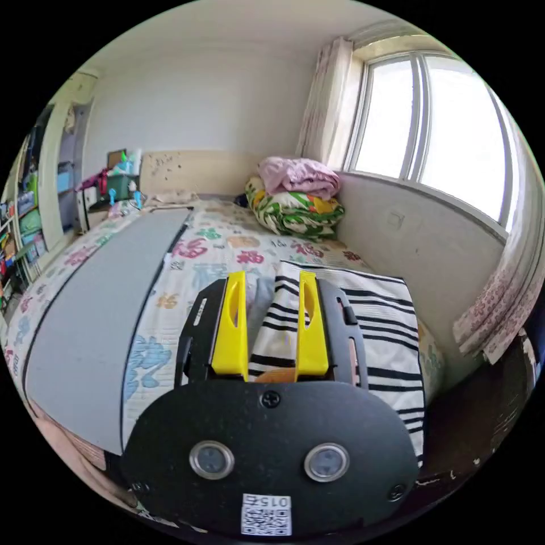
### If I'm looking through this camera, how far away is the spot at 338,188?
About 161 cm.

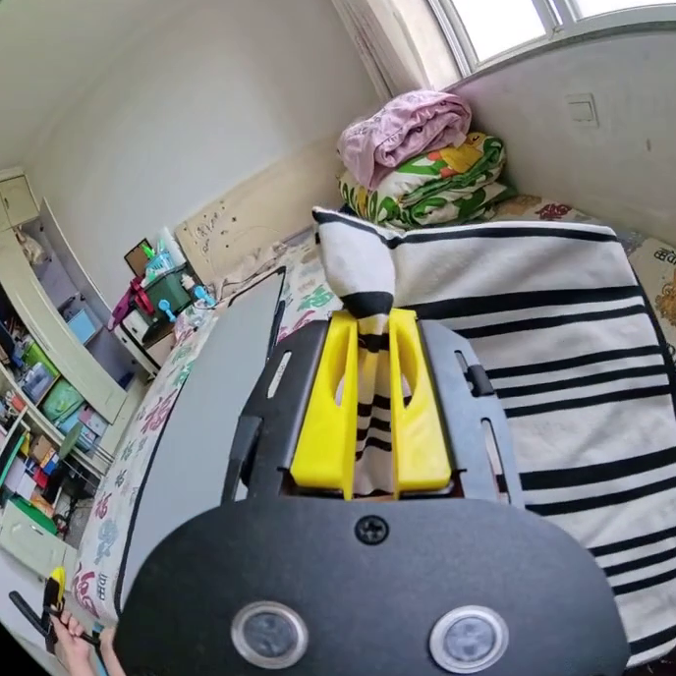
### If I'm looking through this camera, how far away is the spot at 297,114?
About 219 cm.

